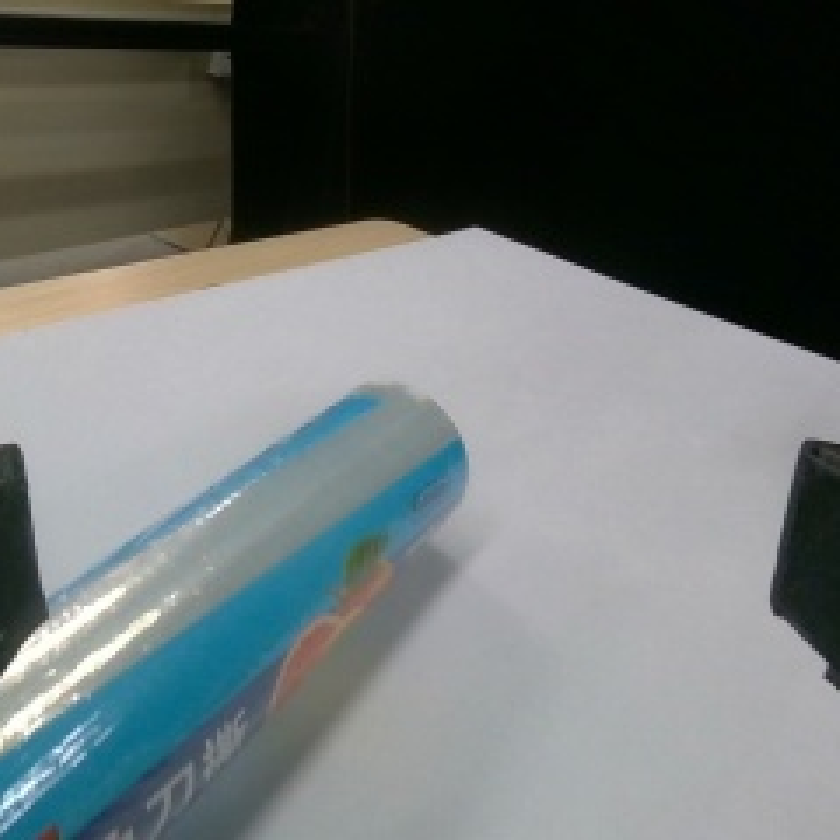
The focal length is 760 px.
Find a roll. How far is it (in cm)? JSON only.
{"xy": [236, 614], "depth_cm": 17.7}
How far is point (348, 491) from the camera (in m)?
0.220
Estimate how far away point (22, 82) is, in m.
1.402
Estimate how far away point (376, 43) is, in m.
1.192
